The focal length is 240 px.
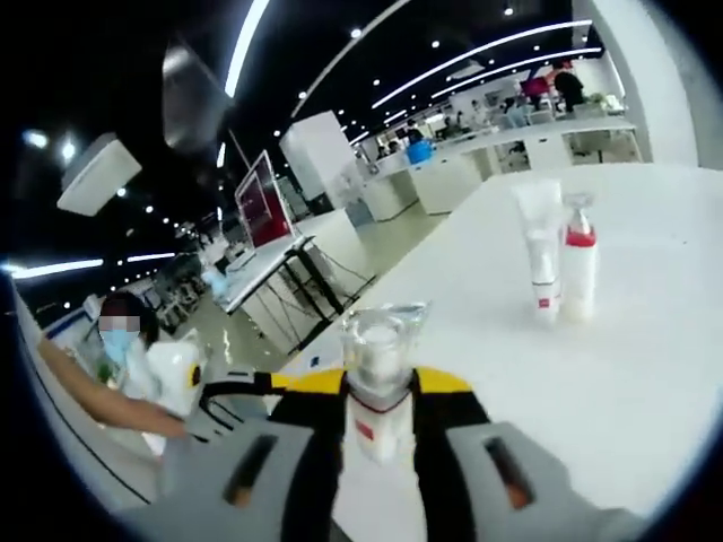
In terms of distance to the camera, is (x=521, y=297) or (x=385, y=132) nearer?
(x=521, y=297)

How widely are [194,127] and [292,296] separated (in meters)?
1.584

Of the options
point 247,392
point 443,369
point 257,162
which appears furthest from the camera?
point 257,162

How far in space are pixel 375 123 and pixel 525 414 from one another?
6.356m

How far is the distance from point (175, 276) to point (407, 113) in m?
6.847

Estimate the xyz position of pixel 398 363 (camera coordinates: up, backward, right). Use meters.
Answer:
(-0.044, -0.098, 0.009)

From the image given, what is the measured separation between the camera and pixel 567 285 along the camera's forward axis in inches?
8.57

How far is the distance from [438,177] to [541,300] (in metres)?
2.844

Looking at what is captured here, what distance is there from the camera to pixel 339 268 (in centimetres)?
212.9

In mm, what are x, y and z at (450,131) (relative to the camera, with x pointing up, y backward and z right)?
(3204, -4868, 1756)

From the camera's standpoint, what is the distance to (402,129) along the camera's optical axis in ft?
16.659

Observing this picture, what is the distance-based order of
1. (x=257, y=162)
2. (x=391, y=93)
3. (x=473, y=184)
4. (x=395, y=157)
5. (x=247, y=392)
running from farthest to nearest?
(x=391, y=93) → (x=395, y=157) → (x=473, y=184) → (x=257, y=162) → (x=247, y=392)

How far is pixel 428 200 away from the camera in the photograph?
122.02 inches

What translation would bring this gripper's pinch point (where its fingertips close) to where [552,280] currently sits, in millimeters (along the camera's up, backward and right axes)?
(37, -86, 187)

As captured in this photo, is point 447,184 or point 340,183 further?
point 340,183

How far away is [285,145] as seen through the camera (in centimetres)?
444.8

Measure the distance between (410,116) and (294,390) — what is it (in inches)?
252.13

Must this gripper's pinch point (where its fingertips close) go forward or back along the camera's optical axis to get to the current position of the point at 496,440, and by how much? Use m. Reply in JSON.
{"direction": "back", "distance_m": 0.080}

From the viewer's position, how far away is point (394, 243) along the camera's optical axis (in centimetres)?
297.9

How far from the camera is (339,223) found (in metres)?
2.068

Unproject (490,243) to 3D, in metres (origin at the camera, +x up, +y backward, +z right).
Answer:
(0.049, -0.500, 0.261)

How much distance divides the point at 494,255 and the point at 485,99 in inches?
221.98

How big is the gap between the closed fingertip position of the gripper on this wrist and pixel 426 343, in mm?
237

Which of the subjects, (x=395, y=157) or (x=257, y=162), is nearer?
(x=257, y=162)

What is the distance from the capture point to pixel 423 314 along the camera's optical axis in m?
0.399

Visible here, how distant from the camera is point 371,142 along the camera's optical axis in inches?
202.10

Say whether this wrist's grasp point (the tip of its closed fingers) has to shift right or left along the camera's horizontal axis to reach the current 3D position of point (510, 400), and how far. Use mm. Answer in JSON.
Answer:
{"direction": "right", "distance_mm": 136}
